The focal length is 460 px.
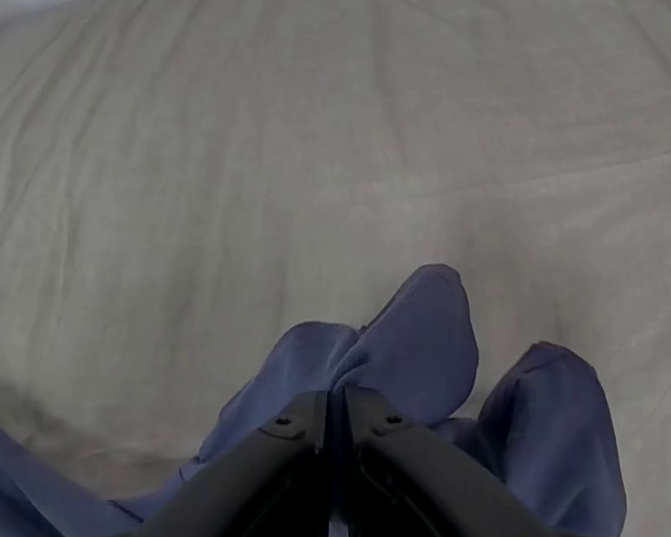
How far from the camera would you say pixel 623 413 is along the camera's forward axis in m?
0.237

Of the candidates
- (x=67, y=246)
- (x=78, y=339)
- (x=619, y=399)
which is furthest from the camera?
(x=67, y=246)

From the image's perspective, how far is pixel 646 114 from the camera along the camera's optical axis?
0.327 metres

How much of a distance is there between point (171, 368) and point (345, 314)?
0.436 ft

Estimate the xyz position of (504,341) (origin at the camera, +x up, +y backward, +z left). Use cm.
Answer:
(-4.8, -27.9, -10.6)

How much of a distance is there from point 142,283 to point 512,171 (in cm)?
31.2

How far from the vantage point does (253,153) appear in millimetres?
410

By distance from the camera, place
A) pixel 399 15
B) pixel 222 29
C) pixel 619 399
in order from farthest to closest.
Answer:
pixel 222 29 → pixel 399 15 → pixel 619 399

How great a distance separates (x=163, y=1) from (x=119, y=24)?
9.1 cm

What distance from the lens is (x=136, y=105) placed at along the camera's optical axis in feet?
1.650

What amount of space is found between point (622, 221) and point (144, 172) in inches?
16.94

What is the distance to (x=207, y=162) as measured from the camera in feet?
1.373

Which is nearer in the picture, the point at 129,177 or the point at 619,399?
the point at 619,399

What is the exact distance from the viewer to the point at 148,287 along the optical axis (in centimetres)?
36.0

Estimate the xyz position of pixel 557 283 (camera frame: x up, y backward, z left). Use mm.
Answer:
(-14, -286, -148)

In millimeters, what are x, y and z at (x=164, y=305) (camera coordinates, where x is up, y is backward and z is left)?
(-32, -348, 134)

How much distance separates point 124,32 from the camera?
0.647 meters

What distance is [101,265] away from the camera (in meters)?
0.382

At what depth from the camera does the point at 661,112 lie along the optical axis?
1.065 ft

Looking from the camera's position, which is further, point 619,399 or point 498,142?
point 498,142

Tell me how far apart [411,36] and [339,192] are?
226 millimetres

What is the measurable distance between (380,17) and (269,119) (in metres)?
0.204

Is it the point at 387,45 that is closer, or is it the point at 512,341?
the point at 512,341
